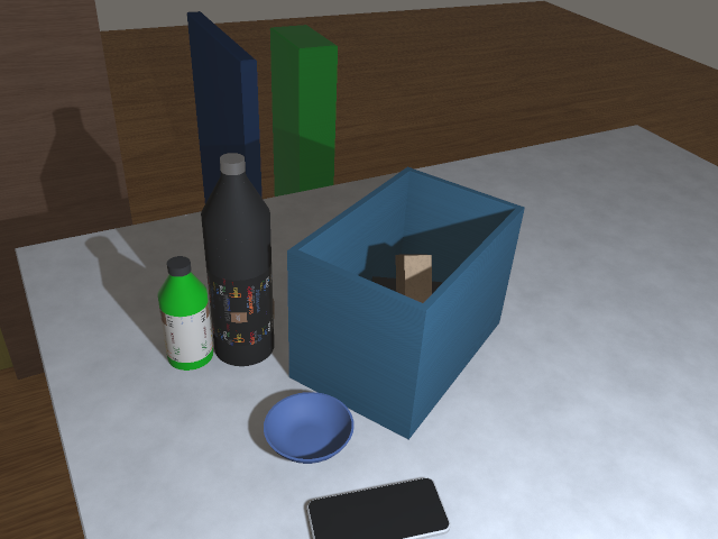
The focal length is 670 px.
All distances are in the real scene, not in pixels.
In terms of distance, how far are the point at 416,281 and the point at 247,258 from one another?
0.224 metres

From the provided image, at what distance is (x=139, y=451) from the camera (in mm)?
859

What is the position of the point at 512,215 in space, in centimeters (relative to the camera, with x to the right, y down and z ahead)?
(21.9, -7.8, 95.0)

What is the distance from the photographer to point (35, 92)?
164.2cm

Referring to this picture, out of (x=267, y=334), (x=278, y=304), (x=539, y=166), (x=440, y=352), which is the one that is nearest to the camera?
(x=440, y=352)

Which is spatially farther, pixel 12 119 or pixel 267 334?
pixel 12 119

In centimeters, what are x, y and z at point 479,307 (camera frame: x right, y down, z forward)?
(17.3, 5.4, 95.4)

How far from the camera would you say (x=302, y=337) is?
91.4 cm

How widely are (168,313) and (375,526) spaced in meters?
0.391

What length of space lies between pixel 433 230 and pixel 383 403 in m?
0.317

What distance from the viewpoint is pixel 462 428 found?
90.9cm

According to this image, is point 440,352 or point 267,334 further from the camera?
point 267,334

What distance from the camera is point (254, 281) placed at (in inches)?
35.83

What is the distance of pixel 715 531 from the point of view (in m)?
0.790

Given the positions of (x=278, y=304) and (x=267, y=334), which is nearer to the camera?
(x=267, y=334)

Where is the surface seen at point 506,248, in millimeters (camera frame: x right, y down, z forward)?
(214, -30, 965)

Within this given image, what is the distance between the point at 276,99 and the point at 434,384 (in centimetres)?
160.5

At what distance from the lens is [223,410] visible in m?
0.920

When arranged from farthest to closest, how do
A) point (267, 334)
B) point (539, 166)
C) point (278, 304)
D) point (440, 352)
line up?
point (539, 166)
point (278, 304)
point (267, 334)
point (440, 352)

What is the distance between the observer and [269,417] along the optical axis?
0.875m

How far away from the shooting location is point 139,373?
970 millimetres

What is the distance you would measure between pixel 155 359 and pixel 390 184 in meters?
0.429

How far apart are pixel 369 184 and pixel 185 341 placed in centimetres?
64.5
